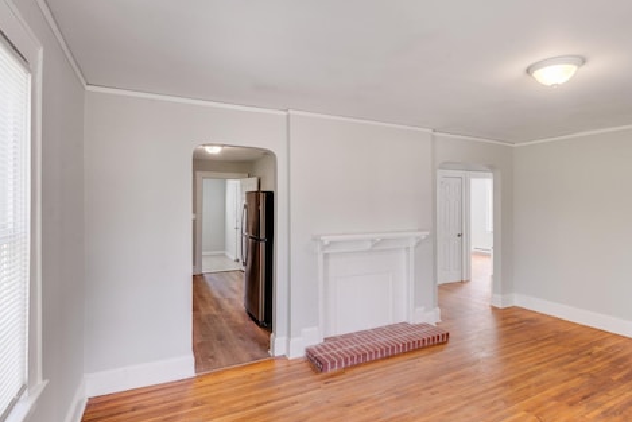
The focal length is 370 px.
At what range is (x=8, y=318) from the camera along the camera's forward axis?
5.27ft

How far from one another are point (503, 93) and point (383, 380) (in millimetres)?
2712

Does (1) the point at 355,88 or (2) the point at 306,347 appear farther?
(2) the point at 306,347

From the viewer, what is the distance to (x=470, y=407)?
274 centimetres

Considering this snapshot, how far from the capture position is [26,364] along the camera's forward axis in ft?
5.84

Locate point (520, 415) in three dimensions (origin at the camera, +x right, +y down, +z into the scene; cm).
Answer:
(152, 150, 260)

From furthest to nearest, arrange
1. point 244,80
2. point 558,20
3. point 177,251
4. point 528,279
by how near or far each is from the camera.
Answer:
point 528,279, point 177,251, point 244,80, point 558,20

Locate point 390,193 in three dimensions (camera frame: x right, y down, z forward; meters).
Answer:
(0.91, -0.22, 4.31)

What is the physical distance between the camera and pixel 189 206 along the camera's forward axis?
3.44m

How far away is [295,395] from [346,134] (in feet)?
8.52

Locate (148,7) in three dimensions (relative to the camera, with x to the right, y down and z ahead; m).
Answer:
(-0.81, -1.01, 1.86)

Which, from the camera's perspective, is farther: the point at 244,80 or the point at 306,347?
the point at 306,347

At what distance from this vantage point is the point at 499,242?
5.32m

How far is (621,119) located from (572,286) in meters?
2.23

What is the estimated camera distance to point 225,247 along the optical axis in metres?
10.7

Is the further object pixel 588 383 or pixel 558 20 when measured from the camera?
pixel 588 383

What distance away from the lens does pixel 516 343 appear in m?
3.93

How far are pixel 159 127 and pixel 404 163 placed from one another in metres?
2.67

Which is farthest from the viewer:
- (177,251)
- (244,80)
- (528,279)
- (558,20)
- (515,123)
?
(528,279)

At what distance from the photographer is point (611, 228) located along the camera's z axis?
13.6 feet

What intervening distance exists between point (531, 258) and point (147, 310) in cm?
495

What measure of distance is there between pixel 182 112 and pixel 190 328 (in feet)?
6.41

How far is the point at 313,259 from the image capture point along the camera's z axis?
3.92 m
